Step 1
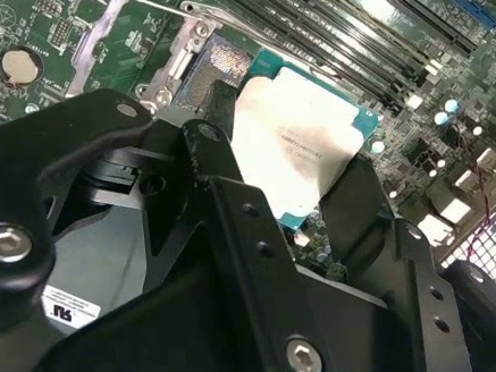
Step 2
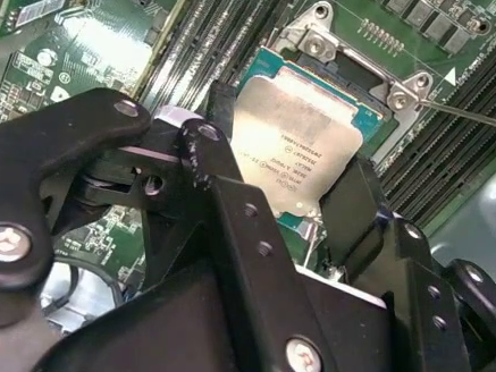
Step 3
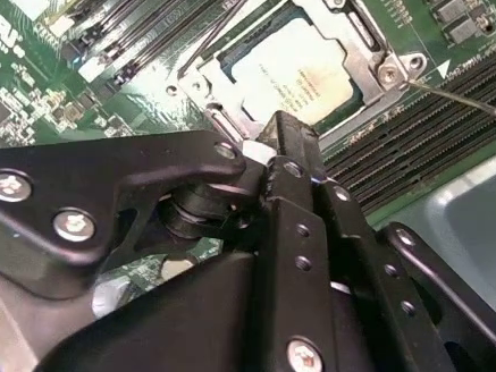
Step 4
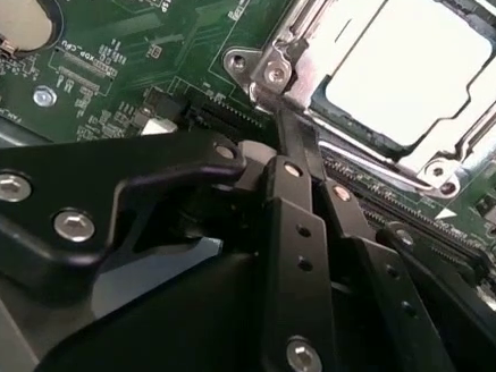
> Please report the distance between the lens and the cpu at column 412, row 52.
Approximately 14.0 cm.
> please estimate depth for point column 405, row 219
Approximately 18.1 cm.
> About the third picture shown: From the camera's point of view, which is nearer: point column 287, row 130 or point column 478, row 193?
Point column 287, row 130.
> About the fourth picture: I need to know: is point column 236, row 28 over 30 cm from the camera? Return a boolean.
False
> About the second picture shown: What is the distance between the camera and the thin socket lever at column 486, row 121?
Approximately 17.7 cm.
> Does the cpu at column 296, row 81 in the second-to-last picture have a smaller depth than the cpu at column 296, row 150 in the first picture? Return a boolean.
False
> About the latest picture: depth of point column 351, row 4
Approximately 13.4 cm.
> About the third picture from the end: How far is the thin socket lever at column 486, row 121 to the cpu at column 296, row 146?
Approximately 8.9 cm.
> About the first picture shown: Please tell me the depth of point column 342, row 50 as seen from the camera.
Approximately 25.5 cm.
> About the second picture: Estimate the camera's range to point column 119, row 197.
Approximately 10.3 cm.
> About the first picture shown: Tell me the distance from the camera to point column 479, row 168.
Approximately 27.7 cm.
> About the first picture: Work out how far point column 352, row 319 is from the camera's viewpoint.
Approximately 8.6 cm.
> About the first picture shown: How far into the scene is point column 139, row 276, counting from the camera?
Approximately 24.8 cm.
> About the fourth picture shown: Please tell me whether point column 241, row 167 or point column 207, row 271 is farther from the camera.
Point column 241, row 167.
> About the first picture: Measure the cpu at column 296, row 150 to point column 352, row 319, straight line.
Approximately 7.0 cm.
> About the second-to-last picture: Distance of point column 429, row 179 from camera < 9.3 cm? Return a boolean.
False
